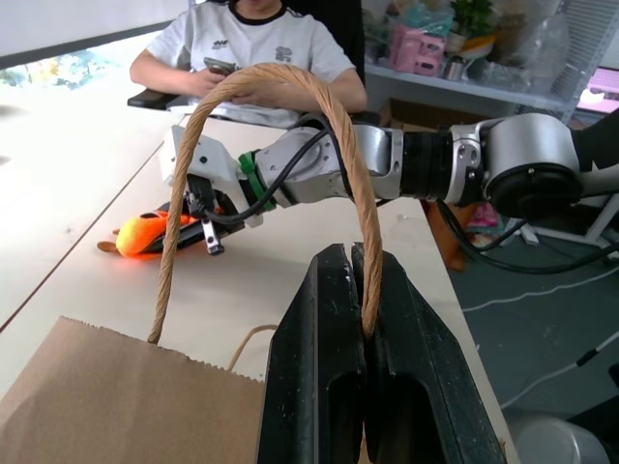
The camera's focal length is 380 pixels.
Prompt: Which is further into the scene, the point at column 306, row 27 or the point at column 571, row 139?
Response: the point at column 306, row 27

